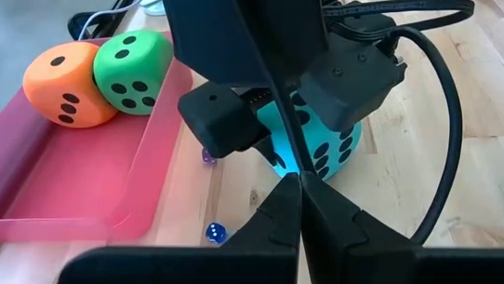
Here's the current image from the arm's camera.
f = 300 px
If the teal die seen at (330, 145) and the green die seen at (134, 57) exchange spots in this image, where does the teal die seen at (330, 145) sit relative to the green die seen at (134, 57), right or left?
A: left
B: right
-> A
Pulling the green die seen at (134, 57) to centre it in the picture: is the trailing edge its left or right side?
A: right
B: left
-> B
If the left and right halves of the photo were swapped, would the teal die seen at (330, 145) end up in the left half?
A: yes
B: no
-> A
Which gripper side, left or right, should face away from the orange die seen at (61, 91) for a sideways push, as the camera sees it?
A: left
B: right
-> B
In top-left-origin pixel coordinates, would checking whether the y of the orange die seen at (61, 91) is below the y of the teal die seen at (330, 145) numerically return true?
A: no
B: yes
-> B
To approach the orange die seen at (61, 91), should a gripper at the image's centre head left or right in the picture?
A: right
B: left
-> B
